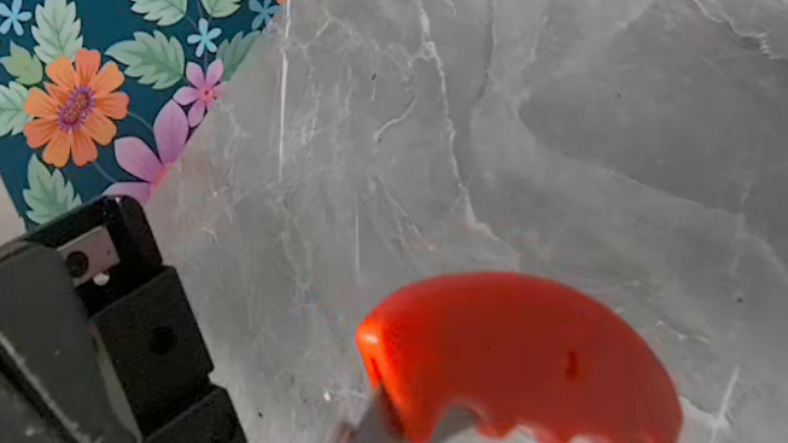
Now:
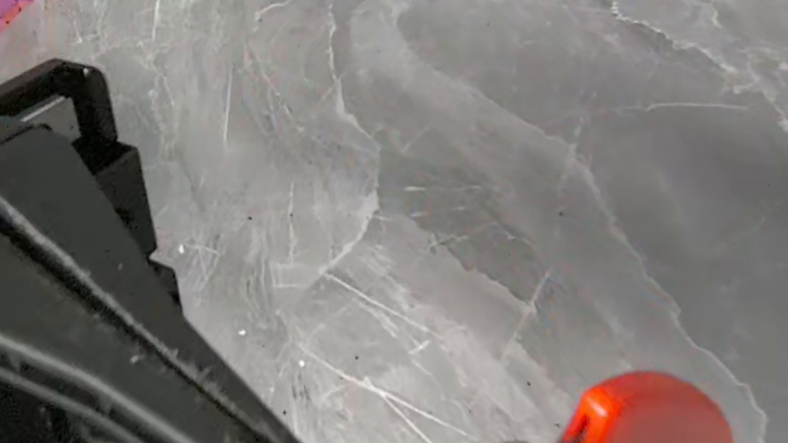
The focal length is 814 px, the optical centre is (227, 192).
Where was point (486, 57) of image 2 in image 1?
[623, 132]
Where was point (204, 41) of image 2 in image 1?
[327, 172]
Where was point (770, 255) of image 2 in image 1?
out of view
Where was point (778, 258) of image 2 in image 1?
out of view
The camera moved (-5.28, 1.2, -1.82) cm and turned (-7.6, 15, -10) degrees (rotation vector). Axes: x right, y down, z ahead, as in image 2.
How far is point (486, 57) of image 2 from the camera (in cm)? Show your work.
Match in image 1: (623, 132)
Lens distortion: small, but non-square pixels can throw off triangulation
Depth ≈ 46.3 cm
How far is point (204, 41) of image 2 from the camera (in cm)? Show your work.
Match in image 1: (327, 172)
Lens distortion: small, but non-square pixels can throw off triangulation
Depth ≈ 56.7 cm
